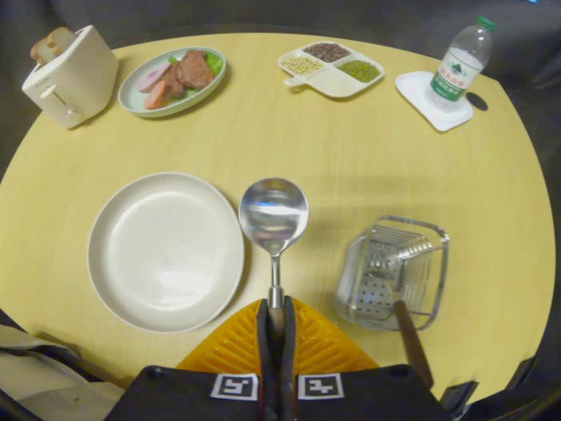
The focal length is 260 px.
The distance from the camera to the point at (362, 102) is 37.2 centimeters.
The depth of the point at (437, 199) is 31.4 centimeters.
The point at (470, 134) and the point at (253, 172) sit about 37.3 centimeters from each other.
The distance from the camera to the point at (233, 147) is 35.5 centimeters.
In this image, the depth of the point at (253, 172) is roughly 34.0 centimeters.
The depth of the point at (430, 97) is 35.6 centimeters.
The point at (377, 212) appears at a camera distance of 31.3 centimeters.
By my estimate, the point at (470, 134) is 34.6 centimeters from the camera.
